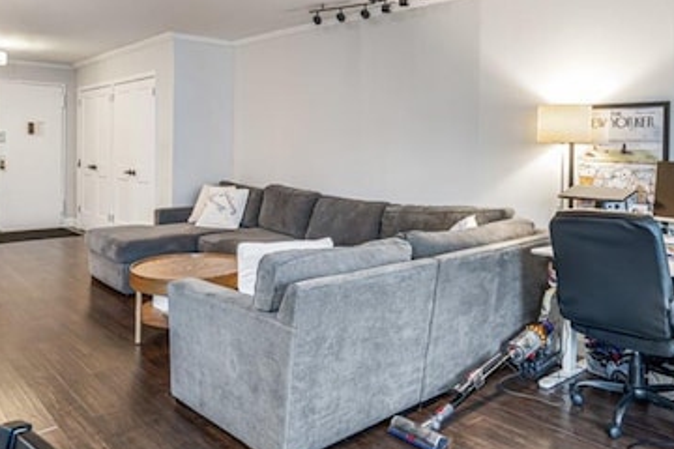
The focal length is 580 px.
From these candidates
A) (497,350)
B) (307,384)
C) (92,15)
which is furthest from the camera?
(92,15)

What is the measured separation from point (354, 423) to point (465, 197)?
7.51 ft

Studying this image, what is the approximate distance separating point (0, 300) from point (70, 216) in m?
4.38

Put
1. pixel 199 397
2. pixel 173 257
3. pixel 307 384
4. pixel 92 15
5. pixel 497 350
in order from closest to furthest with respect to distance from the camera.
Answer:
pixel 307 384 < pixel 199 397 < pixel 497 350 < pixel 173 257 < pixel 92 15

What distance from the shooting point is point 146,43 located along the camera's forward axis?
21.7ft

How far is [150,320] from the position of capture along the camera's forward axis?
4.05m

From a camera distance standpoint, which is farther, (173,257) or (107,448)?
(173,257)

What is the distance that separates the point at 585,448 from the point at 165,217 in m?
4.45

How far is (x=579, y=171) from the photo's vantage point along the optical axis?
379 centimetres

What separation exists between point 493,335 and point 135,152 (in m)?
5.24

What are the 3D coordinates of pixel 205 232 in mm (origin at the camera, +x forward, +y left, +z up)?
(5507, 1247, -61)

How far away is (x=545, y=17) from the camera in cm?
386

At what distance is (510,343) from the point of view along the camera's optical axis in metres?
3.39

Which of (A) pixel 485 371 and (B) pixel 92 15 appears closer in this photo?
(A) pixel 485 371

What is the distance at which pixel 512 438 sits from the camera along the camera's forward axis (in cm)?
276

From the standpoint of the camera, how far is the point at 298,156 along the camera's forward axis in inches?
233

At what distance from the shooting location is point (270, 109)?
6.19 meters

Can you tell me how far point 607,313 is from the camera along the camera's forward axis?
2.73m

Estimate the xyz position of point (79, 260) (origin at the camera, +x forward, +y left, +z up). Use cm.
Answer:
(629, 276, -37)

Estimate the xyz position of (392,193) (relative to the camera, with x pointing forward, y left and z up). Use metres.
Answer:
(5.05, -0.48, 0.28)

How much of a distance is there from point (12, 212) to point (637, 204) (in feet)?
26.4

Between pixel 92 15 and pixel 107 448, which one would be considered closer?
pixel 107 448

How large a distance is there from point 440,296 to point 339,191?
2745mm
